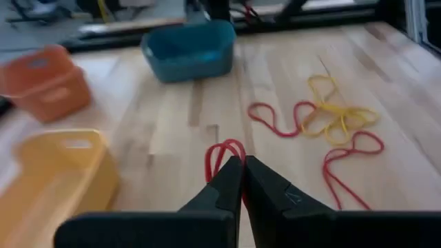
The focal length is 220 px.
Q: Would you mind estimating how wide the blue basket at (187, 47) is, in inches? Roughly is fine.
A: 6 inches.
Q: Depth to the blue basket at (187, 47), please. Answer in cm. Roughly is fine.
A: 43 centimeters.
